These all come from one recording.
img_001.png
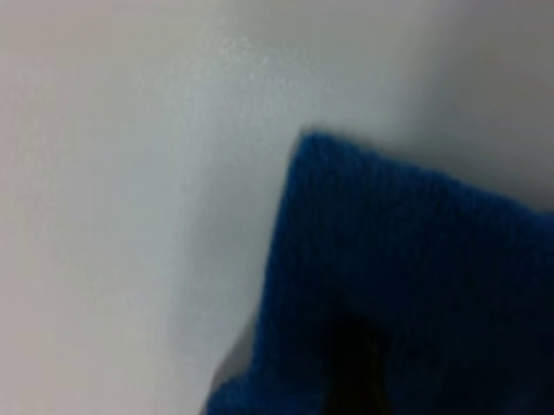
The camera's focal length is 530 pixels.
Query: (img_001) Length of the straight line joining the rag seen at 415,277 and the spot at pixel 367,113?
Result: Around 3.8 centimeters, point to point.
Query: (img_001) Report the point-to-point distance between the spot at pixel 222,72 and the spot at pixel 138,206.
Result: It's about 3.6 centimeters.
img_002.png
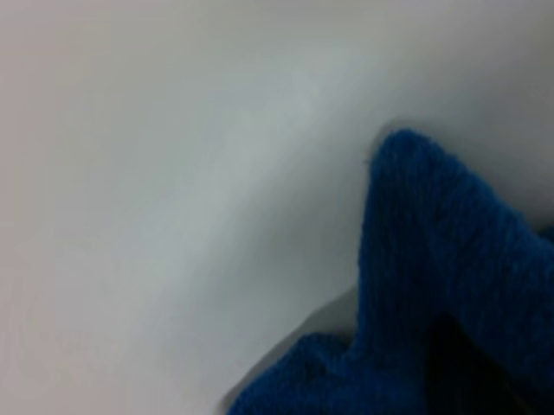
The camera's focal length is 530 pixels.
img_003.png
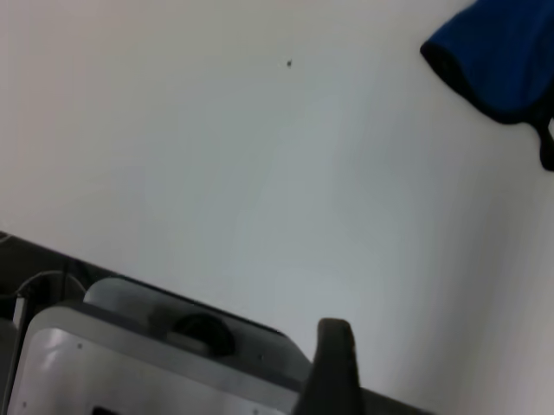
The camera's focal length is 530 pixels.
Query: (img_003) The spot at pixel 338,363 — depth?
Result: Depth: 10.1 centimeters.
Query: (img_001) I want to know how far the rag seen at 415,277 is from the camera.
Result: Close to 11.7 centimeters.
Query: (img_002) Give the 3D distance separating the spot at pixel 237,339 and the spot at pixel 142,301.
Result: Somewhere around 2.8 centimeters.
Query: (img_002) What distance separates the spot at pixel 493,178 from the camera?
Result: The spot at pixel 493,178 sits about 12.8 centimeters away.
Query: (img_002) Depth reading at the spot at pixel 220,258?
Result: It's roughly 13.9 centimeters from the lens.
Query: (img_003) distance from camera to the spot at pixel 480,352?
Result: It's roughly 46.9 centimeters from the lens.
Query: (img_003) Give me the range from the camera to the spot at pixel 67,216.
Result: 51.7 centimeters or so.
